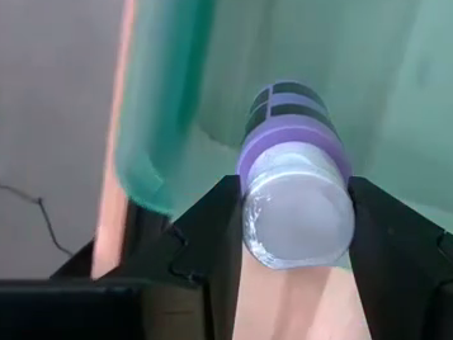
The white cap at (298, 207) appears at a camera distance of 9.0 centimeters.
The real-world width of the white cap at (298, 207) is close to 2.4 centimeters.
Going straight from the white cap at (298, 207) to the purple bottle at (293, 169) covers 0.8 centimeters.
